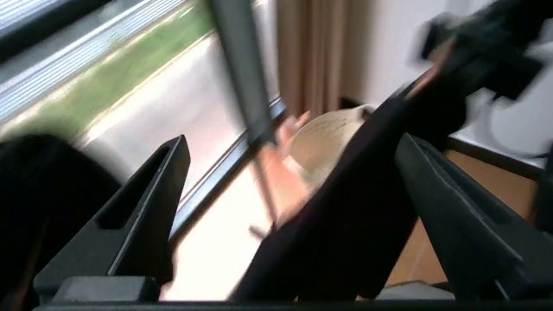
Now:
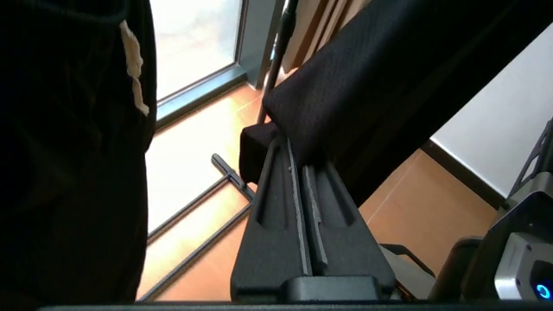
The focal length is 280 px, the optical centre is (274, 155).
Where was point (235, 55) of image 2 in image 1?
[246, 123]
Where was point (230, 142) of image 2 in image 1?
[261, 206]
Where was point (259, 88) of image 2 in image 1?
[276, 142]
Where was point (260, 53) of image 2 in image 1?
[263, 116]
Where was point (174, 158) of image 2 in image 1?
[216, 236]
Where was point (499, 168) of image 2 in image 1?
out of view
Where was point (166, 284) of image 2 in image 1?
out of view
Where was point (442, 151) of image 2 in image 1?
[483, 151]
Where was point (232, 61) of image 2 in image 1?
[243, 130]
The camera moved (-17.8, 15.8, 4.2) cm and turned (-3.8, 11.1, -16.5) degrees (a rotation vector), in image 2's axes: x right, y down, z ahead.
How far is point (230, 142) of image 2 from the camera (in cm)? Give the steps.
Match in image 1: (261, 206)
Lens distortion: small
Without the rotation = (261, 206) rotated by (3.8, -11.1, 16.5) degrees = (195, 175)
Shift in x = 195 - 230 = -35 px
Pixels from centre = 195 - 274 = -79 px
Depth = (focal length * move right - pixels from centre * move ahead) / shift = (280 * (-17.8) - (-79) * 4.2) / (-35) = (-4984 - (-331.8)) / (-35) = -4652.2 / (-35) = 132.9 cm
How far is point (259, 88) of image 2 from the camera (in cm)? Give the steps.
Match in image 1: (276, 142)
Lens distortion: small
Without the rotation = (276, 142) rotated by (3.8, -11.1, 16.5) degrees = (228, 116)
Shift in x = 228 - 259 = -31 px
Pixels from centre = 228 - 274 = -46 px
Depth = (focal length * move right - pixels from centre * move ahead) / shift = (280 * (-17.8) - (-46) * 4.2) / (-31) = (-4984 - (-193.2)) / (-31) = -4790.8 / (-31) = 154.5 cm
